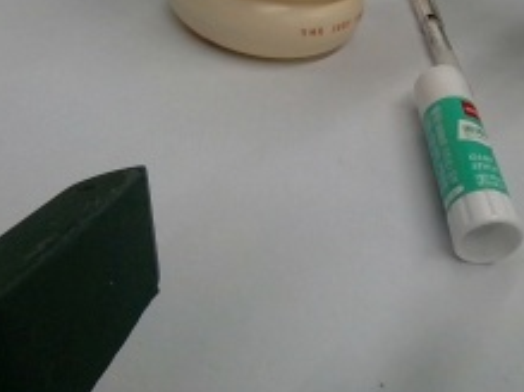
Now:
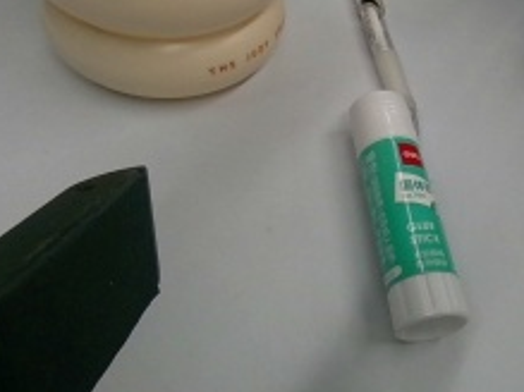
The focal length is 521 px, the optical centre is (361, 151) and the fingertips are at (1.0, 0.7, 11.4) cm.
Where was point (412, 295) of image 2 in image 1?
[473, 205]
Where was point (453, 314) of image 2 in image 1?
[511, 223]
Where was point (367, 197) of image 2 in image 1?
[430, 144]
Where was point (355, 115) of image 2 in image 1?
[420, 85]
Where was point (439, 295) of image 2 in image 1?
[497, 206]
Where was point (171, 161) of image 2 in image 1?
[258, 105]
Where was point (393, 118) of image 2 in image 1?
[455, 84]
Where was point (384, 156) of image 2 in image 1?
[448, 108]
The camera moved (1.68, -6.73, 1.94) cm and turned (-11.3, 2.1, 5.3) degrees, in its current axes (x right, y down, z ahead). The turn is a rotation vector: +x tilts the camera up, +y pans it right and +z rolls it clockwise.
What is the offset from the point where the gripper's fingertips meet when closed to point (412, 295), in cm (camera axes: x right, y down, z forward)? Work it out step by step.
Same point in image 1: (473, 205)
Lens distortion: small
With the camera's turn undone = (473, 205) rotated by (11.3, -2.1, -5.3) degrees = (453, 92)
Disparity in y = 92 - 295 = -203 px
Pixels from centre = 92 - 151 = -59 px
Depth = (focal length * move down - pixels from centre * move ahead) / disparity = (521 * (-6.73) - (-59) * 1.94) / (-203) = (-3506.33 - (-114.46)) / (-203) = -3391.87 / (-203) = 16.7 cm
Right of the camera = (x - centre x) * depth / focal length = (412 - 361) * 16.7 / 521 = 1.6 cm
Down from the camera = (y - centre y) * depth / focal length = (295 - 151) * 16.7 / 521 = 4.6 cm
Offset = (right, down, depth) - fingertips = (1.6, 4.6, 16.7) - (1.0, 0.7, 11.4) = (0.6, 3.9, 5.3) cm
Between the fingers? no
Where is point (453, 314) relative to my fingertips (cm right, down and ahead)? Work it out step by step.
Same point in image 1: (511, 223)
Lens distortion: small
With the camera's turn undone = (511, 223) rotated by (11.3, -2.1, -5.3) degrees = (491, 107)
Disparity in y = 107 - 314 = -207 px
Pixels from centre = 107 - 151 = -44 px
Depth = (focal length * move down - pixels from centre * move ahead) / disparity = (521 * (-6.73) - (-44) * 1.94) / (-207) = (-3506.33 - (-85.36)) / (-207) = -3420.97 / (-207) = 16.5 cm
Right of the camera = (x - centre x) * depth / focal length = (453 - 361) * 16.5 / 521 = 2.9 cm
Down from the camera = (y - centre y) * depth / focal length = (314 - 151) * 16.5 / 521 = 5.2 cm
Offset = (right, down, depth) - fingertips = (2.9, 5.2, 16.5) - (1.0, 0.7, 11.4) = (1.9, 4.5, 5.1) cm
Between the fingers? no
